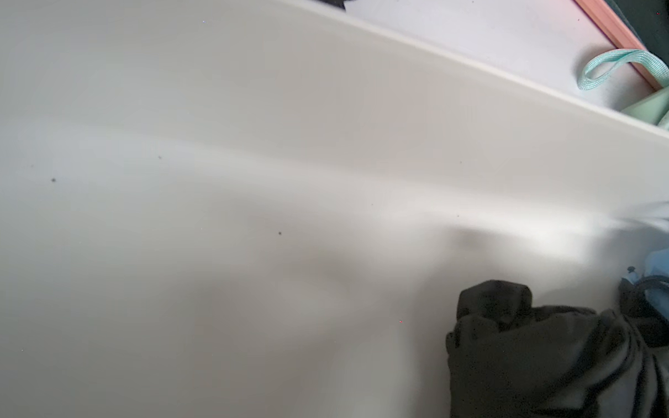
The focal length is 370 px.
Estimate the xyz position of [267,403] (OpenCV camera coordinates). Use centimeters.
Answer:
(-2.2, 6.2, 12.8)

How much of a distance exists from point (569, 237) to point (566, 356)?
100mm

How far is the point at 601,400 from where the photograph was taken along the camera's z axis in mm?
85

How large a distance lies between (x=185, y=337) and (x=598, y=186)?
0.538 feet

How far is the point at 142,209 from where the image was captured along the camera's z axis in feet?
0.435

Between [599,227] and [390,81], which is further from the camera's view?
[599,227]

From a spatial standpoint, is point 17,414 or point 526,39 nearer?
point 17,414

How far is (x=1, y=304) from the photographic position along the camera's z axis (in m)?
0.119

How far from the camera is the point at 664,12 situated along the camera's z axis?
23.5 centimetres

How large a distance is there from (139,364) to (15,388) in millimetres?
28

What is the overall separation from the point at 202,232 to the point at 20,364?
0.056 m

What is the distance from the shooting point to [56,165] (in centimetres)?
13.0

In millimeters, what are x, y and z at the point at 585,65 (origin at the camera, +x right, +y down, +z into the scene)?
(151, -81, 206)

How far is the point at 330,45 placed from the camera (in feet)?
0.276

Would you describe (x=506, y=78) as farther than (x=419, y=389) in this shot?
No

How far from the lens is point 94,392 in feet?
0.389

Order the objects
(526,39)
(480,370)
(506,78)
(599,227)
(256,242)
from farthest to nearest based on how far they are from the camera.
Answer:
(526,39) > (599,227) > (256,242) > (480,370) > (506,78)

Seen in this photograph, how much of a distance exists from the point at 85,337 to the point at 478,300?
12.4 cm

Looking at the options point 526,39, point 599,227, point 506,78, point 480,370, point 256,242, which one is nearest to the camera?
point 506,78

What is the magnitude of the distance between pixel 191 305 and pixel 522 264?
5.51 inches

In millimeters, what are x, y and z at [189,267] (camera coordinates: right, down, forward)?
(-46, 19, 132)

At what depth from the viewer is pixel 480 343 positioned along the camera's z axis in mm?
113

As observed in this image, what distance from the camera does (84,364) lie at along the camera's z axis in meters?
0.120
